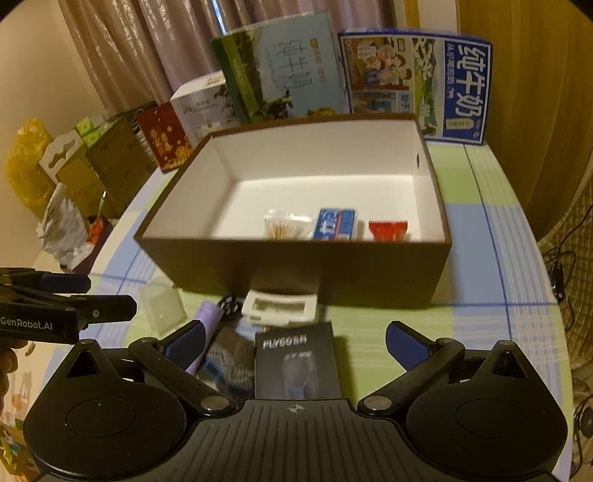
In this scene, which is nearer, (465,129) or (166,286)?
(166,286)

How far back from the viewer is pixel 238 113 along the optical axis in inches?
18.86

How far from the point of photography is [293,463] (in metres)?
0.040

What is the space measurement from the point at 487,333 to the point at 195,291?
383 millimetres

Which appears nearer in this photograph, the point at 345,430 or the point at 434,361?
the point at 345,430

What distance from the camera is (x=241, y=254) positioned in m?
0.267

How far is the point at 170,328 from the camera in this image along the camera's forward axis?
0.348 meters

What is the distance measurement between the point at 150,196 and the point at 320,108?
41.8 centimetres

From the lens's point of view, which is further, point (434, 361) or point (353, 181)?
point (353, 181)

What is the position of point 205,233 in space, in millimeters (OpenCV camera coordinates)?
(-149, -37, 441)

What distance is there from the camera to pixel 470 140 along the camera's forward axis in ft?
1.455

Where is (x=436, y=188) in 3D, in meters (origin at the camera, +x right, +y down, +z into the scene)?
(0.138, -0.067, 0.242)

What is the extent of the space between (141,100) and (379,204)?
1755 mm

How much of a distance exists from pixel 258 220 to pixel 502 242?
1.226 feet

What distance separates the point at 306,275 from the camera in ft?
0.905

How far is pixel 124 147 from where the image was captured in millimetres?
1102

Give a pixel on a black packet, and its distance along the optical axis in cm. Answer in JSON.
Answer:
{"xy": [297, 365], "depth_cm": 24.2}

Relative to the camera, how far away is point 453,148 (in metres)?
0.455
